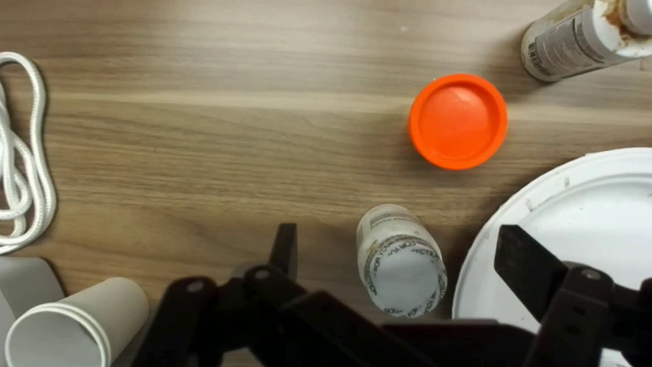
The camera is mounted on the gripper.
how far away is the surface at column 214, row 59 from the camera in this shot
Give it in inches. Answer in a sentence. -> It's about 10.1 inches away.
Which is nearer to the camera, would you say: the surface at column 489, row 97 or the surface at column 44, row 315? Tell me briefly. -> Closer: the surface at column 489, row 97
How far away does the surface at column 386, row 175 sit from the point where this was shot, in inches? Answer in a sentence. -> It's roughly 10.2 inches from the lens.
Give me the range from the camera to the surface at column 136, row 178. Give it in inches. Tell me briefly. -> Depth: 10.7 inches.
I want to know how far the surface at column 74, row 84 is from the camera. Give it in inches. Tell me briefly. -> 10.4 inches from the camera.
